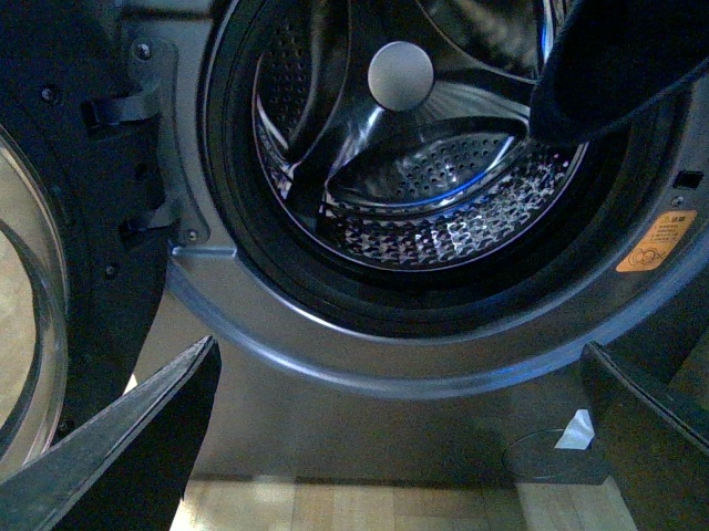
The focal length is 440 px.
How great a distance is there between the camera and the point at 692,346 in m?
0.467

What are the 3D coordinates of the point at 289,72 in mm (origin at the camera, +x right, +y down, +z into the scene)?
(-101, -314, 692)

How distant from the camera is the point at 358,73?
0.742 m

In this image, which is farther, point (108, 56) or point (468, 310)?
point (468, 310)

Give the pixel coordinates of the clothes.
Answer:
(622,66)

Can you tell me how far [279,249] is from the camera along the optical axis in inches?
17.34

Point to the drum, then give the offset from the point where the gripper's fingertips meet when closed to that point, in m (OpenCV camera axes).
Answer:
(444, 198), offset (0.146, -0.144, 0.657)

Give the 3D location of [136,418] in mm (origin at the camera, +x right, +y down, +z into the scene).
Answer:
(-35, 24, 71)

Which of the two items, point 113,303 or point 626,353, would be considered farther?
point 626,353

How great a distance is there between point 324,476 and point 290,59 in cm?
62.4

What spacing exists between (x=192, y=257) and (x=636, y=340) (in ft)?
1.499

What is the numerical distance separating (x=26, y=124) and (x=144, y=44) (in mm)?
111

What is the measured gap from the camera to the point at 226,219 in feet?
1.314

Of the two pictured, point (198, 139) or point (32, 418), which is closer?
point (32, 418)

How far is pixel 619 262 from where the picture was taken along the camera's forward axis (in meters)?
0.407

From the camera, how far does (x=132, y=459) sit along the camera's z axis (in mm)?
67

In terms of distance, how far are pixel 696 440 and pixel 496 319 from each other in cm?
41.0

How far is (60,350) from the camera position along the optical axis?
0.252 meters

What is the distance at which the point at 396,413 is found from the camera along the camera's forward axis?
1.746 ft

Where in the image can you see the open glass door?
(32, 287)
